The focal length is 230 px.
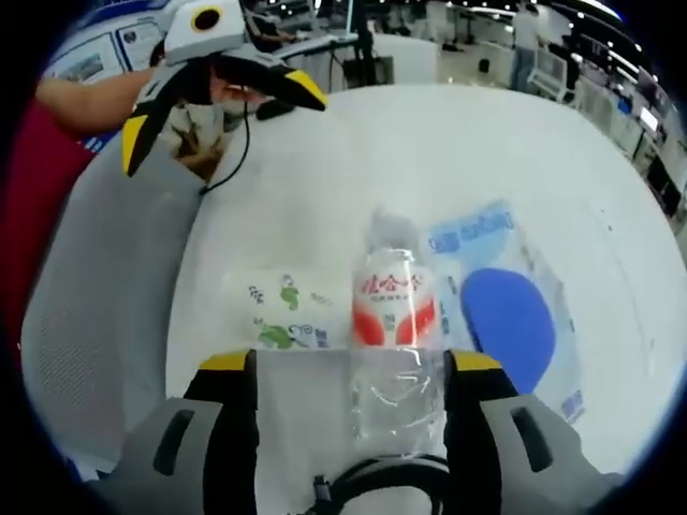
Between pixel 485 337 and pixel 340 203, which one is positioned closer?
pixel 485 337

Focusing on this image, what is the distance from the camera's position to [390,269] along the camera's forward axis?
12.6 centimetres

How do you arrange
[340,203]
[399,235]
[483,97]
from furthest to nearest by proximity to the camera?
[483,97] → [340,203] → [399,235]

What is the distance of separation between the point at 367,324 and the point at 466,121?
388 mm

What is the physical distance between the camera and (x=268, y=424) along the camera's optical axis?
13.0 centimetres

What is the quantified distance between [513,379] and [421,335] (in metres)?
0.093

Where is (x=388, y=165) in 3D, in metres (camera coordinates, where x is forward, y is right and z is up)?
(0.262, 0.049, 0.108)

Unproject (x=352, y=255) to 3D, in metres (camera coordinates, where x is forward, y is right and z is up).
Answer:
(0.201, 0.004, -0.002)

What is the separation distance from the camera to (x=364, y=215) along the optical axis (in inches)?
8.80

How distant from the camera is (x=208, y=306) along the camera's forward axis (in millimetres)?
194

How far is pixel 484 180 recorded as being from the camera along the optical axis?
228 millimetres

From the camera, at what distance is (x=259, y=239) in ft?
0.750

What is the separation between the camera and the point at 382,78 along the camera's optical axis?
1459 mm

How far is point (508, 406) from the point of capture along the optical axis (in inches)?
1.87

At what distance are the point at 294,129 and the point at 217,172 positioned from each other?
160 millimetres

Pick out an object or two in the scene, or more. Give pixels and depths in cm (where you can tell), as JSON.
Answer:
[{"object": "white table", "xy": [428, 140], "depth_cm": 28.5}, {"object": "clear water bottle", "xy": [395, 342]}, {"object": "clear bag", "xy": [509, 306]}, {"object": "grey mesh chair", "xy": [96, 300]}, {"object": "white tissue pack", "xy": [281, 311], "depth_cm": 12.2}]

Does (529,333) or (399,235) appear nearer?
(529,333)

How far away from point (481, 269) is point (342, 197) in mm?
157
